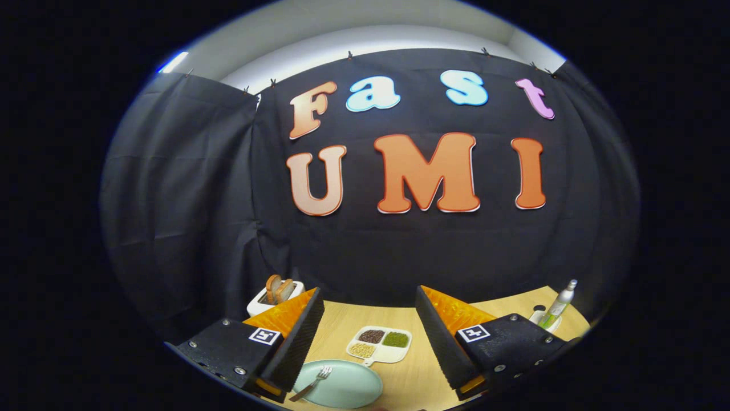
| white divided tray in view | Yes |
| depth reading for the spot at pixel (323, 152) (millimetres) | 753 |
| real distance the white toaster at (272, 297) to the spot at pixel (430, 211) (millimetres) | 605 |
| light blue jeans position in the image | No light blue jeans in view |
